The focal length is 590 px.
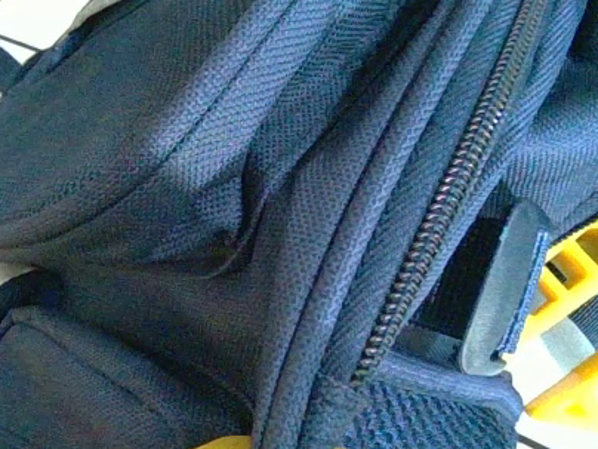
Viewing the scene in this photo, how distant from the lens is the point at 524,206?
0.364 feet

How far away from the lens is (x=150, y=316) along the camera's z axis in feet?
0.381

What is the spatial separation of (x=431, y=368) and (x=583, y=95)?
57 mm

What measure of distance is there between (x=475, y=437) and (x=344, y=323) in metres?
0.046

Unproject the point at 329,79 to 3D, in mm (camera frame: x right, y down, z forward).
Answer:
(4, -22, 91)

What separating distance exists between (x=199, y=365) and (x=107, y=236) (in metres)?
0.031

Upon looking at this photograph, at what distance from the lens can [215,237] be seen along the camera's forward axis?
97 millimetres

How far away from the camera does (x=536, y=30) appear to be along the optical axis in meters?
0.090

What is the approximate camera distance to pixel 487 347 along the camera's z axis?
0.366ft

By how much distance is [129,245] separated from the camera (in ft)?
0.329

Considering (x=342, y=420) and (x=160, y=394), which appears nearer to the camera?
(x=342, y=420)

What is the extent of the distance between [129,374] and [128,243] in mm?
30

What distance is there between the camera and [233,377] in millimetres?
104

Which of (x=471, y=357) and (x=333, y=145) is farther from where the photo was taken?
(x=471, y=357)

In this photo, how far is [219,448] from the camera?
8.4 centimetres

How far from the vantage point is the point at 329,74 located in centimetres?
9.1

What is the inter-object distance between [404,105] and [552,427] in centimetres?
23.3

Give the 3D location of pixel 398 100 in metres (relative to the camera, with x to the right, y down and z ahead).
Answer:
(0.014, -0.017, 0.084)

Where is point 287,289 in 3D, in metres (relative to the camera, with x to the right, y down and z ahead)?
(-0.002, 0.008, 0.076)

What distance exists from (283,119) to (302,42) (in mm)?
12
